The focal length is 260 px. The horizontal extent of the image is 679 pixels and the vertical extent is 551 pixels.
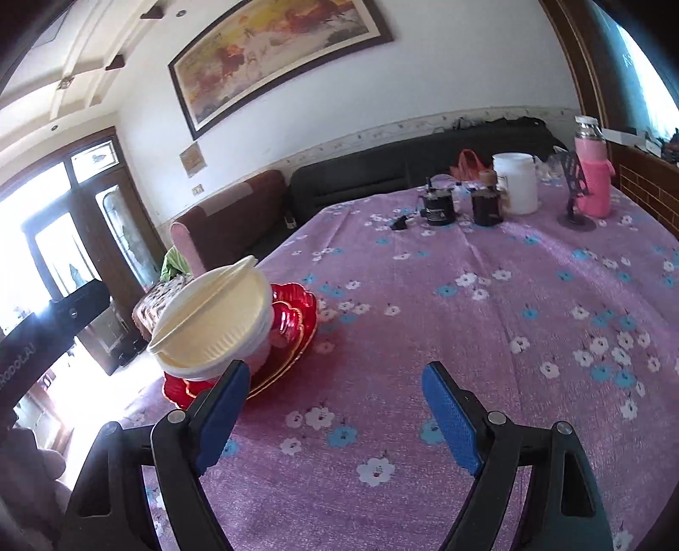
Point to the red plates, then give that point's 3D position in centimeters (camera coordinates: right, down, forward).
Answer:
(293, 322), at (-4.8, 3.4, 29.7)

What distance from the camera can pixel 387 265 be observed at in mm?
380

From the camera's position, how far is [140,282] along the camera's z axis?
101.28 inches

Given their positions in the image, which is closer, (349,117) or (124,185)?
(349,117)

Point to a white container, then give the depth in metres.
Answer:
[516, 182], 0.350 metres

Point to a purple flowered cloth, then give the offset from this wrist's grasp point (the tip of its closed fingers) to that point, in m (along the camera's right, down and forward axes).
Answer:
(509, 318), offset (0.174, -0.011, 0.090)

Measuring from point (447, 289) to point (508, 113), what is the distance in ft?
5.568

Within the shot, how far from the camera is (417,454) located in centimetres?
15.2

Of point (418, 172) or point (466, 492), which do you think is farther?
point (418, 172)

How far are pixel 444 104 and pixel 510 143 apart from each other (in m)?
0.511

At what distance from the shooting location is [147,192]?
2.531 meters

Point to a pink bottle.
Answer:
[594,178]

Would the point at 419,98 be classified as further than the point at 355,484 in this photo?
Yes

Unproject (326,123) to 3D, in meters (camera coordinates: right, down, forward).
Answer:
(-0.058, -1.204, 1.574)

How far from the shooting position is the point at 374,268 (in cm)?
38.6

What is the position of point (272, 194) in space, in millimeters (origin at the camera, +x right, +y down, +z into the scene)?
(-453, -711, 1762)

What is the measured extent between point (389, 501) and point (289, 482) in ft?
0.254

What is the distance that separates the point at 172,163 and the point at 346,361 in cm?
299.5

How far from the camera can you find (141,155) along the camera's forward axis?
2202 mm

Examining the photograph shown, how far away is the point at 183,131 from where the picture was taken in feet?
6.199

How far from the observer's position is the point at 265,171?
194.3 cm
